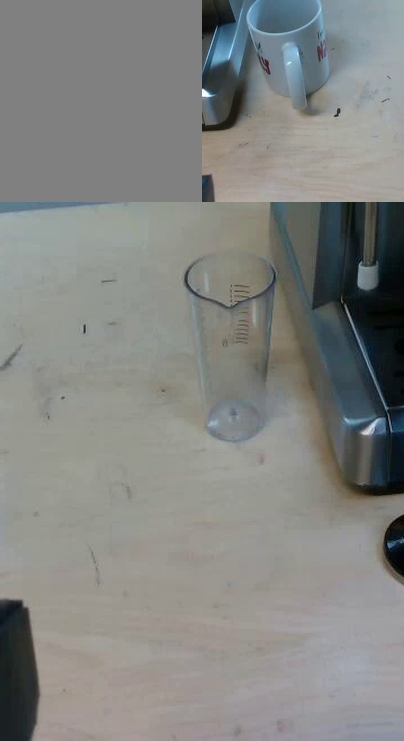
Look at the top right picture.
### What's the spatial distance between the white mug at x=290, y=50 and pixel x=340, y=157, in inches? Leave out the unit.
5

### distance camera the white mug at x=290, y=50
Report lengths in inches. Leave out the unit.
15

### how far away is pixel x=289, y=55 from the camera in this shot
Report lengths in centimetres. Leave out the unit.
38

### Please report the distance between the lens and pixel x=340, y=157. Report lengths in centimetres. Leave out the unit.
39

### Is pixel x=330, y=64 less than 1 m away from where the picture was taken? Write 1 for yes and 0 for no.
1

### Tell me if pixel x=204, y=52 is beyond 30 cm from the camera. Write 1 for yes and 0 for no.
1

